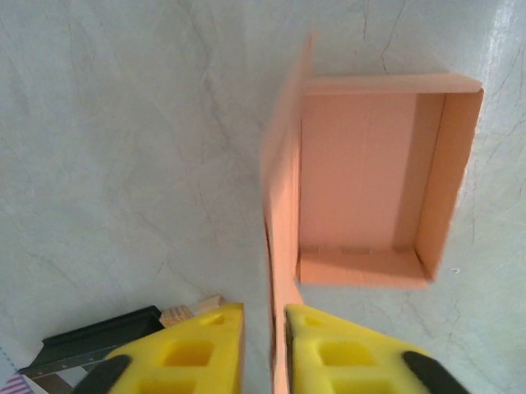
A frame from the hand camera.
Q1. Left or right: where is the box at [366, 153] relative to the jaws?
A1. I'd say right.

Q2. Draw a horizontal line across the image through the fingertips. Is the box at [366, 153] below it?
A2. No.

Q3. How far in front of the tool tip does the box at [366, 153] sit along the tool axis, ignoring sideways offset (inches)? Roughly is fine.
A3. That'd be 7in.

